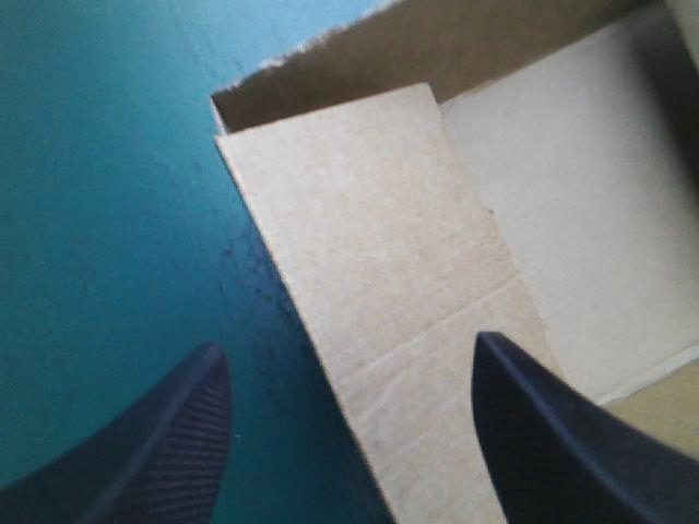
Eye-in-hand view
> How far is the box near (457, 168) displaced vertically from the end effector's aim, in the end effector frame, in millimeters?
up by 22
> lateral delta fingertips to the box near (457, 168)
Answer in millimeters.
right by 43
> In the direction the gripper is pointing, how far off is the box near (457, 168), in millimeters? Number only.
105
